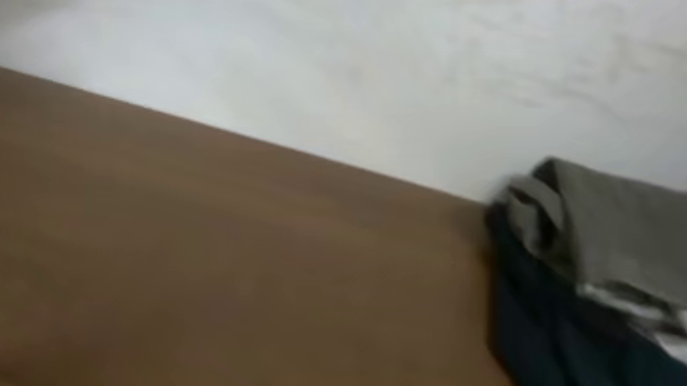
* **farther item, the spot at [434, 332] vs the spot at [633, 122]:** the spot at [633, 122]
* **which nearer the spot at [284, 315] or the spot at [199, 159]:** the spot at [284, 315]
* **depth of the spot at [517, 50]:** 56.9 centimetres
